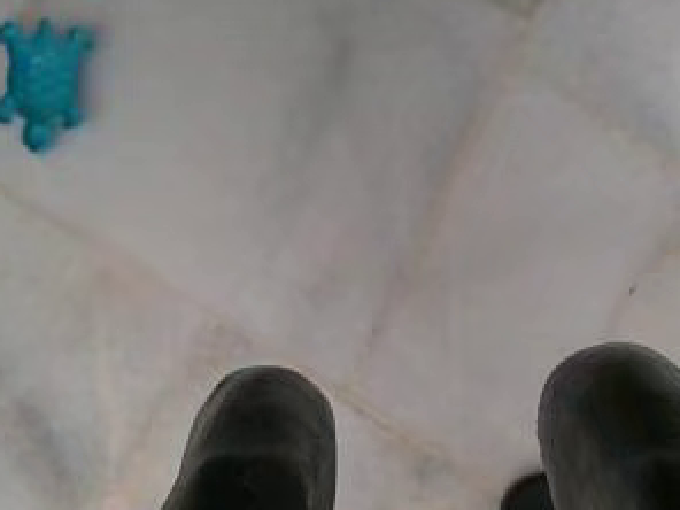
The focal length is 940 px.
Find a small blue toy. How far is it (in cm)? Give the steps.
Pixel: (47, 56)
Edges: (43, 19), (43, 150)
Size in pixels = 150 - 19 = 131 px
Physical size ≈ 9.1 cm
Distance from the camera = focal length · physical size / size in pixels = 940 · 9.1 / 131 = 65.3 cm
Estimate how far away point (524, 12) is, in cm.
63.4
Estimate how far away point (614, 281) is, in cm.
62.9
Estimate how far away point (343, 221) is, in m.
0.65
